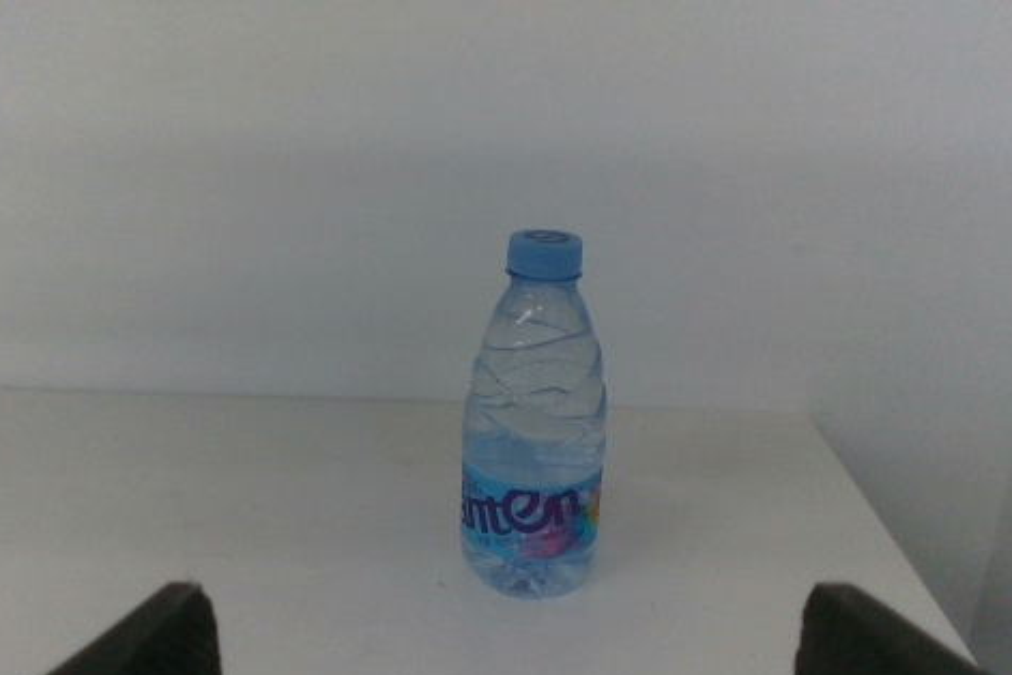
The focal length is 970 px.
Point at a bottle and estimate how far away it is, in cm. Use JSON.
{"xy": [529, 420], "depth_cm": 43.2}
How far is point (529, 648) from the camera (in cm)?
42.7
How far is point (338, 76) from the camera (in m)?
0.60
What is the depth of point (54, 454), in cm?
58.6
